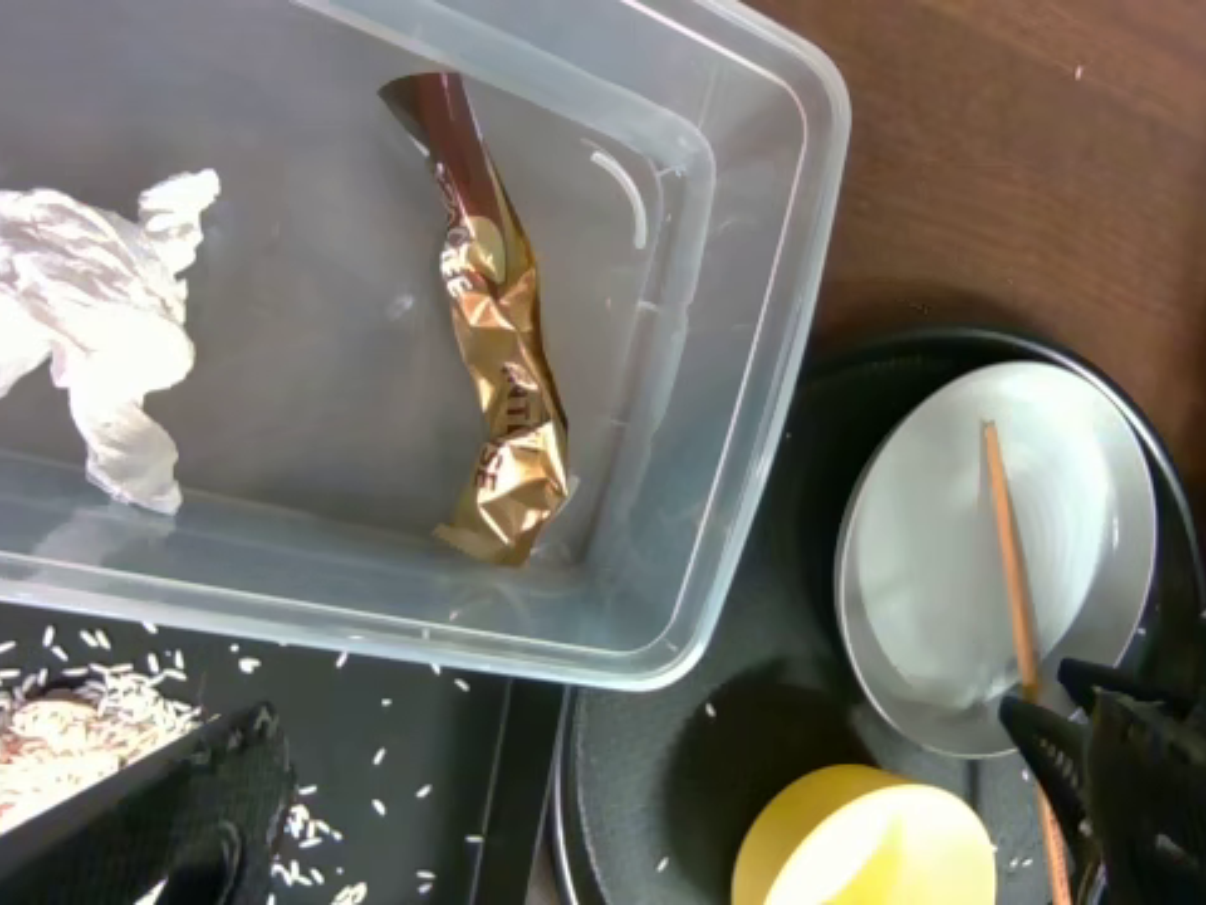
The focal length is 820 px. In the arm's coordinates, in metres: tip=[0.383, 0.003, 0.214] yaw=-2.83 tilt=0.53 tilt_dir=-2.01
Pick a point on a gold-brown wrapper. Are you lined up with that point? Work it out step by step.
Gold-brown wrapper: at (516, 493)
Spot straight below the gripper: (475, 509)
Offset right in the image ≈ 0.013 m
Offset up in the image ≈ 0.005 m
Image right, in the arm's axes = (cos(yaw), sin(yaw)) = (cos(-2.83), sin(-2.83)) = (-0.952, -0.307)
Image up, in the arm's axes = (-sin(yaw), cos(yaw)) = (0.307, -0.952)
Move = offset right × image right + offset up × image up = 0.013 × (-0.952, -0.307) + 0.005 × (0.307, -0.952) = (-0.011, -0.009) m
New position = tip + move = (0.383, 0.003) + (-0.011, -0.009) = (0.372, -0.006) m
Length of the move = √((-0.011)² + (-0.009)²) = 0.014 m
Lined up (within 0.02 m)? 0.014 < 0.02, so yes
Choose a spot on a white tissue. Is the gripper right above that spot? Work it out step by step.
White tissue: at (51, 285)
Spot straight below the gripper: (475, 509)
Offset right in the image ≈ -0.111 m
Offset up in the image ≈ 0.067 m
Image right, in the arm's axes = (cos(yaw), sin(yaw)) = (cos(-2.83), sin(-2.83)) = (-0.952, -0.307)
Image up, in the arm's axes = (-sin(yaw), cos(yaw)) = (0.307, -0.952)
Move = offset right × image right + offset up × image up = -0.111 × (-0.952, -0.307) + 0.067 × (0.307, -0.952) = (0.126, -0.030) m
New position = tip + move = (0.383, 0.003) + (0.126, -0.030) = (0.509, -0.027) m
Length of the move = √(0.126² + (-0.030)²) = 0.130 m
Lined up (within 0.02 m)? 0.130 ≥ 0.02, so no
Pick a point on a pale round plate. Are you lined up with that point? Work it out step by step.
Pale round plate: at (923, 602)
Spot straight below the gripper: (475, 509)
Offset right in the image ≈ 0.208 m
Offset up in the image ≈ -0.056 m
Image right, in the arm's axes = (cos(yaw), sin(yaw)) = (cos(-2.83), sin(-2.83)) = (-0.952, -0.307)
Image up, in the arm's axes = (-sin(yaw), cos(yaw)) = (0.307, -0.952)
Move = offset right × image right + offset up × image up = 0.208 × (-0.952, -0.307) + (-0.056) × (0.307, -0.952) = (-0.215, -0.011) m
New position = tip + move = (0.383, 0.003) + (-0.215, -0.011) = (0.168, -0.008) m
Length of the move = √((-0.215)² + (-0.011)²) = 0.215 m
Lined up (within 0.02 m)? 0.215 ≥ 0.02, so no
